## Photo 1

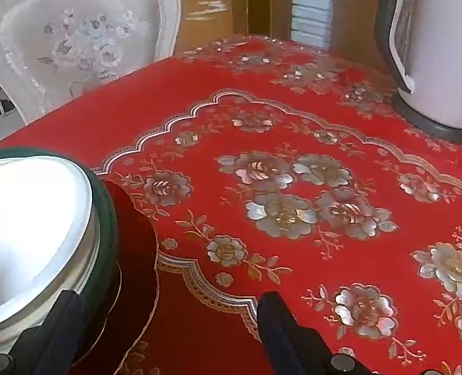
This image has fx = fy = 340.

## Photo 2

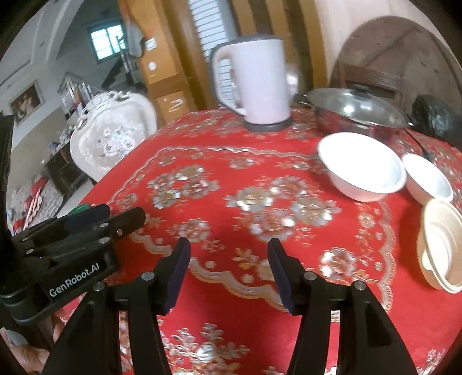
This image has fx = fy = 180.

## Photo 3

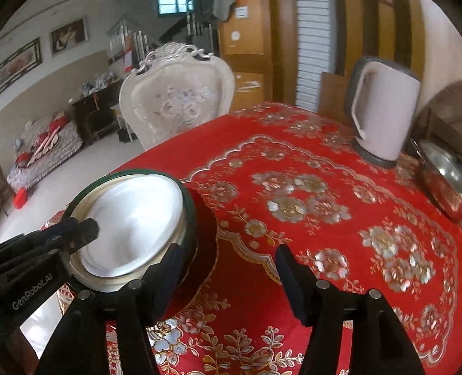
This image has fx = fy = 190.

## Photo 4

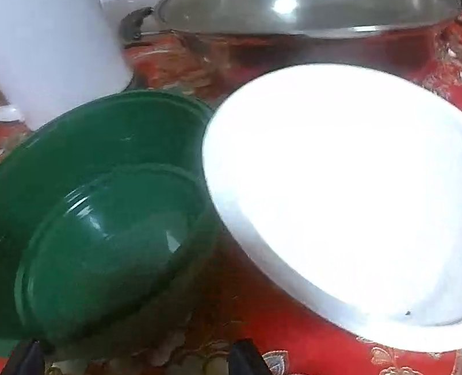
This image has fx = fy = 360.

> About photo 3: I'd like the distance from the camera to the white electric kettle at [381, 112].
28.0 cm
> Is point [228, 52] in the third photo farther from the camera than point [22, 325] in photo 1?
Yes
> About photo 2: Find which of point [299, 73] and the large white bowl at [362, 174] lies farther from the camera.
Point [299, 73]
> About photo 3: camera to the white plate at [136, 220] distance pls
19.5 cm
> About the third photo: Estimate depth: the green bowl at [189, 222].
16.6 cm
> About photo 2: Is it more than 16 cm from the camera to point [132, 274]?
Yes
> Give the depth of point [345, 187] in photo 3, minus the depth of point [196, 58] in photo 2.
-52.5 cm
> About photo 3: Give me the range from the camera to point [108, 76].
246.7 cm
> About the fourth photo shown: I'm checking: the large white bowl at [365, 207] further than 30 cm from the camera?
No
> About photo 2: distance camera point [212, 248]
22.2 cm
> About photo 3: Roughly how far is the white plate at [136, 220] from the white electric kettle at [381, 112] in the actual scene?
47.6 cm
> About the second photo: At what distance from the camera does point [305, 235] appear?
20.4 cm
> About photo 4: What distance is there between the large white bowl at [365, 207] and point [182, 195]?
10.9 cm
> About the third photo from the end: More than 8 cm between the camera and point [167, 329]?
Yes
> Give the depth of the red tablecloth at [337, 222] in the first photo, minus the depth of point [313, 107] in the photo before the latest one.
-65.9 cm
